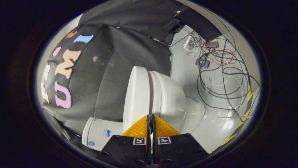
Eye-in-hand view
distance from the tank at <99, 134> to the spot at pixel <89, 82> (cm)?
50.9 centimetres
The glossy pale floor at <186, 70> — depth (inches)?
22.3 inches
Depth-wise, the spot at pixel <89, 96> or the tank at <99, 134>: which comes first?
the tank at <99, 134>
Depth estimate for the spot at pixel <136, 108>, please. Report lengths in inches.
5.3 inches
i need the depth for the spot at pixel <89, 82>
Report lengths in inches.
20.3 inches
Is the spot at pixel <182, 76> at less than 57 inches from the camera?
yes
